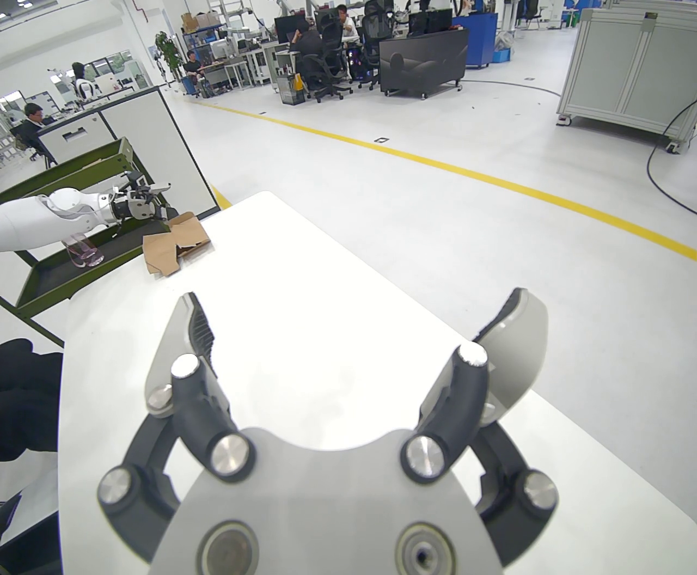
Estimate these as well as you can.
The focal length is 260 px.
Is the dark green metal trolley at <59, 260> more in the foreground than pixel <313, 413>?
no
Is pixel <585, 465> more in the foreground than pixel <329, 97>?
yes
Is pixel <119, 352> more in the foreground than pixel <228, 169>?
yes
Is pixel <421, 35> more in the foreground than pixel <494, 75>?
yes
